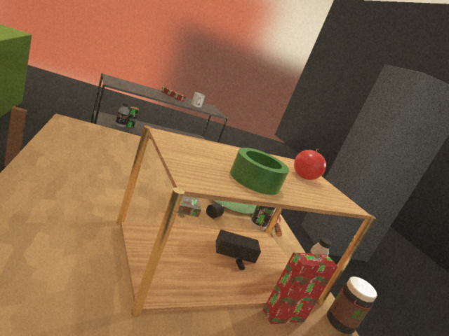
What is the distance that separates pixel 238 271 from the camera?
791 millimetres

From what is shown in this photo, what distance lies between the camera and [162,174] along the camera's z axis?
1.14 meters

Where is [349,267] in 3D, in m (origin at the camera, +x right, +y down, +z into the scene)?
(1.001, 0.798, 2.621)

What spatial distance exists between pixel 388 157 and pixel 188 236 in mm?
2019

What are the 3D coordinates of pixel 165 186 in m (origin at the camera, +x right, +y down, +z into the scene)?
(-0.195, 0.061, 1.071)

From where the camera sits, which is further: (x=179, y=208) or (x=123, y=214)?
(x=179, y=208)

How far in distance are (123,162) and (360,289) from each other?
817 millimetres

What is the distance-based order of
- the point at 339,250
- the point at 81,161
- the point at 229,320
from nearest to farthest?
the point at 229,320, the point at 81,161, the point at 339,250

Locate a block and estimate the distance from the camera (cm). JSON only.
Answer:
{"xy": [238, 246], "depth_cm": 82.0}

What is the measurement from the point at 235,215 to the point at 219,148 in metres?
0.36

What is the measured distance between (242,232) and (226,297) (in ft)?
0.94

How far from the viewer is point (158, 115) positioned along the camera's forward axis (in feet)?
15.09

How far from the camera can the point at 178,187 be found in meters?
0.51

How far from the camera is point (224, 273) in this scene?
76.4cm

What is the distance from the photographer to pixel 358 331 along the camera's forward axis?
6.394ft

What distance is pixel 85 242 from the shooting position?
704 millimetres

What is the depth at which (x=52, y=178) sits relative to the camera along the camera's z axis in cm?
87.8

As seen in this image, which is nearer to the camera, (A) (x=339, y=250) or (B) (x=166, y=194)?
(B) (x=166, y=194)
